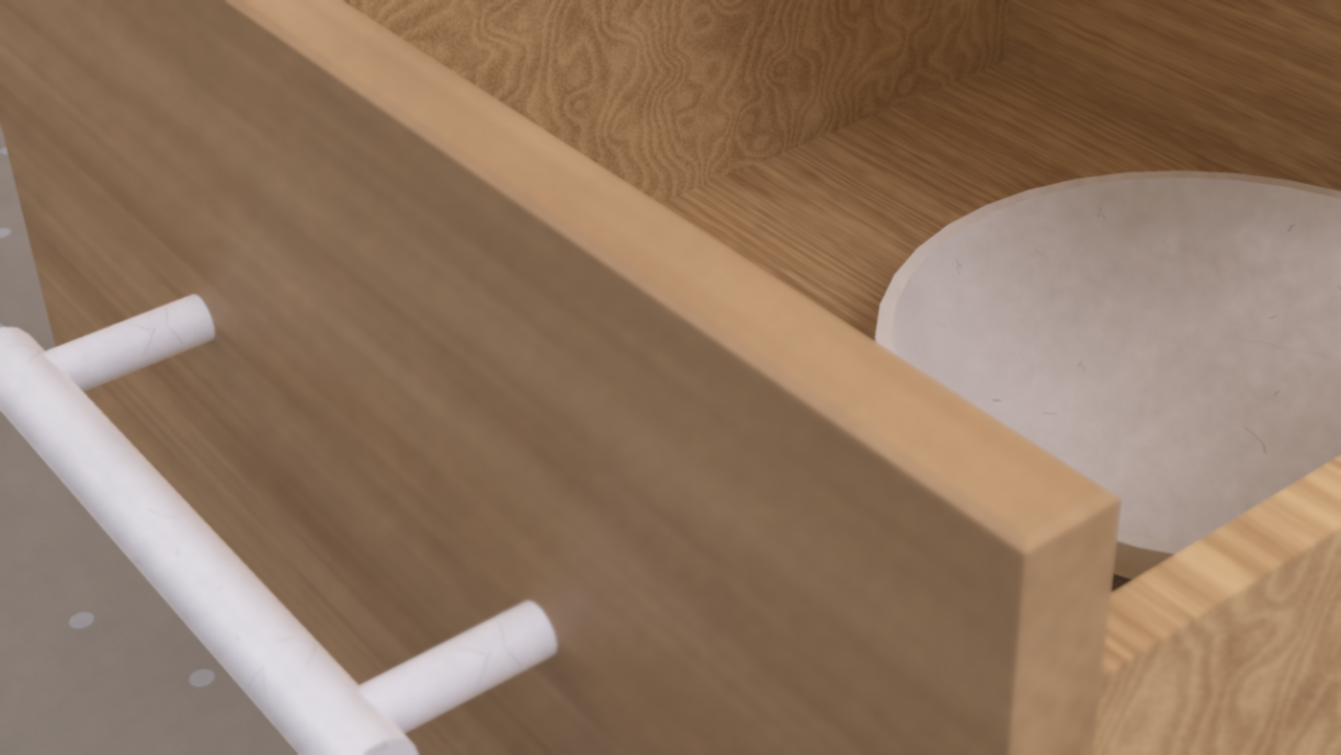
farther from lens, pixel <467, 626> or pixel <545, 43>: Pixel <545, 43>.
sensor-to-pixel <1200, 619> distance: 0.210 metres.
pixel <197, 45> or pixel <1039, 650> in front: Pixel <1039, 650>.
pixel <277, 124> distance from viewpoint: 0.281 metres.
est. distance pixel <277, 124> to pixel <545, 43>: 0.175 metres.
